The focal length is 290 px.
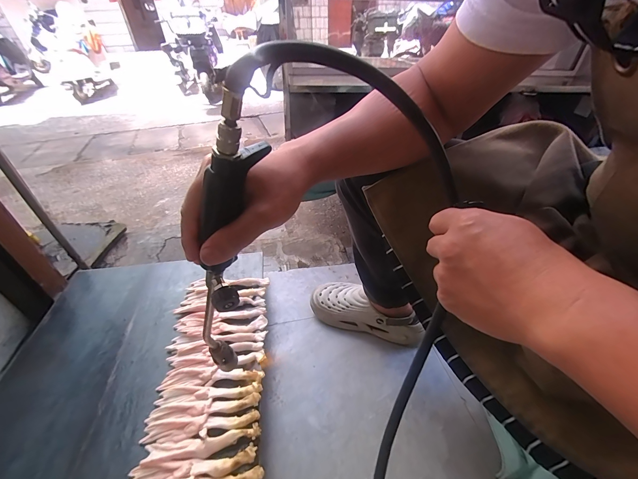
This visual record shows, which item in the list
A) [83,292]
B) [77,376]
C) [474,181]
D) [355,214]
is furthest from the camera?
[83,292]

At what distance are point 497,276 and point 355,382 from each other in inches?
19.14

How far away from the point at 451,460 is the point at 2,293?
991 millimetres

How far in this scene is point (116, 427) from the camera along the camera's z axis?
0.483 meters

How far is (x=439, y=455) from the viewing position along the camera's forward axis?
1.640 feet

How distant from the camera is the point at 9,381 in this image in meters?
0.539

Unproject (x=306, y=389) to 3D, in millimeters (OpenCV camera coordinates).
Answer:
(-25, 307, 587)

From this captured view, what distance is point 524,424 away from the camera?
10.93 inches

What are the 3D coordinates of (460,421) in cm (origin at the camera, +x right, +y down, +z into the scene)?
(26.6, 34.2, 53.8)

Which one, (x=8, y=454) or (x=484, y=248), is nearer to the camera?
(x=484, y=248)

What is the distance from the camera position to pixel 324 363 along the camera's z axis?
0.627m

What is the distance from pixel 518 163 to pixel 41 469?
0.816m

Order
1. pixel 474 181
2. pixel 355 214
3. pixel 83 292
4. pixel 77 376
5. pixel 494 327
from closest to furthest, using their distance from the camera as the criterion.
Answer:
pixel 494 327 < pixel 474 181 < pixel 355 214 < pixel 77 376 < pixel 83 292

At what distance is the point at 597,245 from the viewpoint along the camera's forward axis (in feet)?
0.908

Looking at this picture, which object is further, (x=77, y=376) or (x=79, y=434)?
(x=77, y=376)

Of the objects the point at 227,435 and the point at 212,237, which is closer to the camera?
the point at 212,237

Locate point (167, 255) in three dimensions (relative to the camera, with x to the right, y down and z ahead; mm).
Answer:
(-542, 56, 1021)

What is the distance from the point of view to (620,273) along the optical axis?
0.235 metres

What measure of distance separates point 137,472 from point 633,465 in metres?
0.578

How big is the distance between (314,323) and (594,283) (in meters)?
0.606

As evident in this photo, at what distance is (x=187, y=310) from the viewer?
646 mm

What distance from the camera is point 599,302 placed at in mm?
149

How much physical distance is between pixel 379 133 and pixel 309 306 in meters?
0.544
